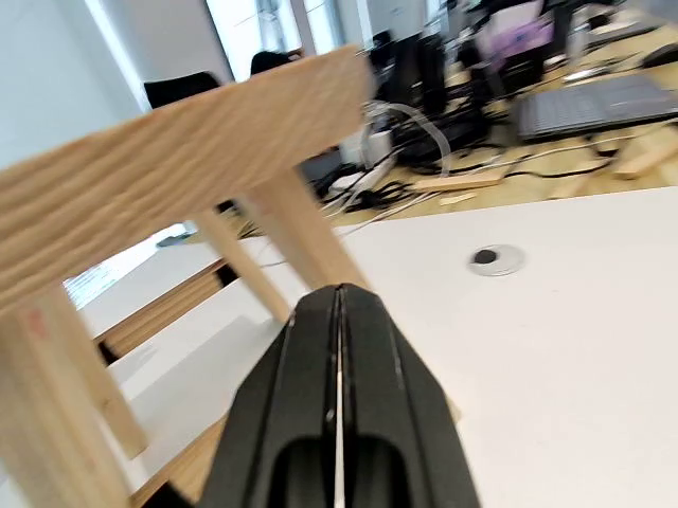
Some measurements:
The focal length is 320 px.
### 10 centimeters — is the spot at pixel (556, 487) closer than that to the camera? Write 1 for yes and 0 for no.
0

### How far off is the spot at pixel (193, 414) from whoever took this picture? No need to be exact.
32 centimeters.

### Do you think the spot at pixel (139, 175) or the spot at pixel (650, 212) is closer to the camera?
The spot at pixel (139, 175).

